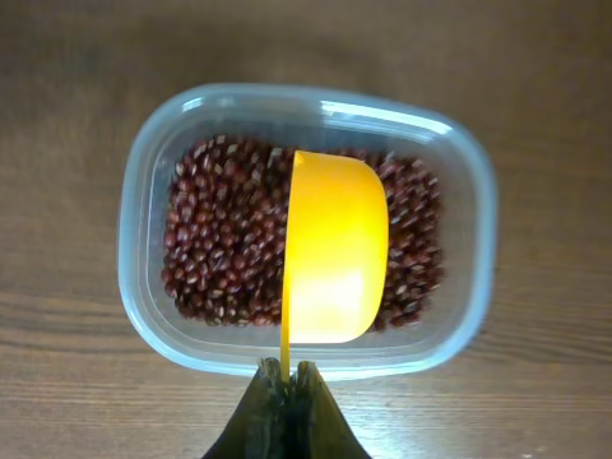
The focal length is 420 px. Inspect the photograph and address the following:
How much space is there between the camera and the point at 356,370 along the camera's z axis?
0.177 meters

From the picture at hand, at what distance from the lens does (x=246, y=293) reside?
19.6cm

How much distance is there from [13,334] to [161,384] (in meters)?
0.081

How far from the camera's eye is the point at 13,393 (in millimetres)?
211

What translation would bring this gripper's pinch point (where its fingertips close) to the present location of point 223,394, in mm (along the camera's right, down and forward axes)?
(-44, 60, 141)

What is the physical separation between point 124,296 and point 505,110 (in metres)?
0.258

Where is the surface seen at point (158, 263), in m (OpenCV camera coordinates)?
(-0.063, 0.014, 0.175)

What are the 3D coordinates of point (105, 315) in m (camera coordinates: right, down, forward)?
(-0.110, 0.047, 0.221)

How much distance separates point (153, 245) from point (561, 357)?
279mm

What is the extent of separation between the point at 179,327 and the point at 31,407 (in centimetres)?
11.7

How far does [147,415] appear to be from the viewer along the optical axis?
0.227 metres

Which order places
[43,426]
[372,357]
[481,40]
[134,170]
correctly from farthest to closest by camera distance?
[481,40]
[43,426]
[372,357]
[134,170]

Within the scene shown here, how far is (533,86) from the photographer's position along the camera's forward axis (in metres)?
0.282

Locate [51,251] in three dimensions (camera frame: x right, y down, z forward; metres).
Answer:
(-0.136, 0.012, 0.215)

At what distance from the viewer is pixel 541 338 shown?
0.932ft

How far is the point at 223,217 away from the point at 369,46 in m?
0.147

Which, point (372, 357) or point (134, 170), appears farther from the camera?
point (372, 357)

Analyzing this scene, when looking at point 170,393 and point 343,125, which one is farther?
point 170,393

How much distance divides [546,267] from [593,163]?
82 mm

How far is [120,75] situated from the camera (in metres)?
0.223

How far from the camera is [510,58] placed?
10.96 inches

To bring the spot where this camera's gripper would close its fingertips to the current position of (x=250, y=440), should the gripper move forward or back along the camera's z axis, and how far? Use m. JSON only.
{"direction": "back", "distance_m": 0.035}

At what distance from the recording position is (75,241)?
21.8 centimetres

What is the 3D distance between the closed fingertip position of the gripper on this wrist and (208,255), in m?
0.106

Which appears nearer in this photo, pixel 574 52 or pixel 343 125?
pixel 343 125

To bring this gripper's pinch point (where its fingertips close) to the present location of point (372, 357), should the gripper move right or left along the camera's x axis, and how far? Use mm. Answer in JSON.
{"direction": "right", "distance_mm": 32}

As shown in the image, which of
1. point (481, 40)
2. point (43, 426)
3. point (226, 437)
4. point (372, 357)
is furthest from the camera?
point (481, 40)
